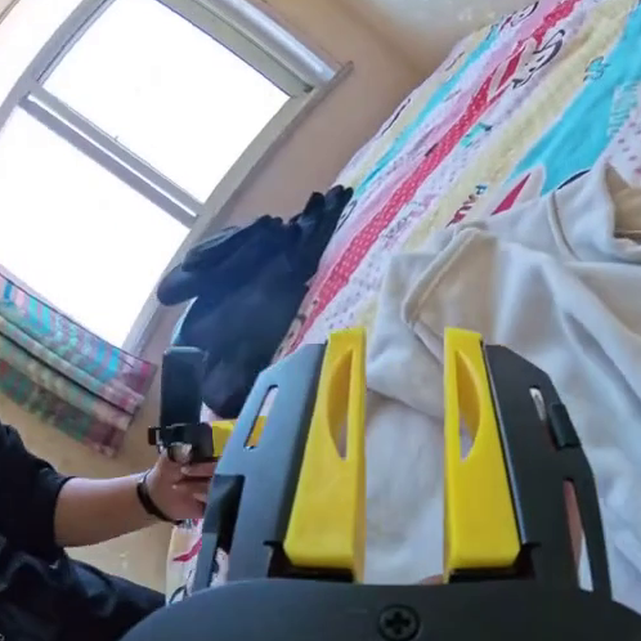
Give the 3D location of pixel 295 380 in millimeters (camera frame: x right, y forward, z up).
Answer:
(-7, 99, -16)

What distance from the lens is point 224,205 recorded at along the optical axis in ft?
4.656

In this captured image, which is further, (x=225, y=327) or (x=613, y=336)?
(x=225, y=327)

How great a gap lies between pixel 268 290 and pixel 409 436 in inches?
18.99

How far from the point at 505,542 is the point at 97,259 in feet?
6.148

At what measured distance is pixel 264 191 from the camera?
1.431m

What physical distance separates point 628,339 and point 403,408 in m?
0.187

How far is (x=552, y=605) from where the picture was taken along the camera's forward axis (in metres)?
0.036

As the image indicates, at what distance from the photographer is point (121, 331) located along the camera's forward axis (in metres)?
1.645

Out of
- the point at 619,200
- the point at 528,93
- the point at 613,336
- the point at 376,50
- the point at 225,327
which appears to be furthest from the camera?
the point at 376,50

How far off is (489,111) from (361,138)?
1029 millimetres

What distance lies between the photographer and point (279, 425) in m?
0.086

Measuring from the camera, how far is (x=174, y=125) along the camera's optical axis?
58.31 inches

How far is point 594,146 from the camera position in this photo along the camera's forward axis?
0.827 ft

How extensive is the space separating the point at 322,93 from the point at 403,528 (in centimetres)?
158.4

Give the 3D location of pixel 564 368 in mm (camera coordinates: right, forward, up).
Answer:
(135, 168, -26)

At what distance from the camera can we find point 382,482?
0.261 m

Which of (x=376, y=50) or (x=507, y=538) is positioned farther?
(x=376, y=50)

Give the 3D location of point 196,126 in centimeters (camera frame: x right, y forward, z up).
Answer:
(-60.0, 150.7, 88.0)

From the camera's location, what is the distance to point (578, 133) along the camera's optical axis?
280 mm

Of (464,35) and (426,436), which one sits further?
(464,35)

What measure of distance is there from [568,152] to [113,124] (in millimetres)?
1810

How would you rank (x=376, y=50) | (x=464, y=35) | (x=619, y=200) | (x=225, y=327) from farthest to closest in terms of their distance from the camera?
(x=376, y=50) > (x=464, y=35) > (x=225, y=327) > (x=619, y=200)
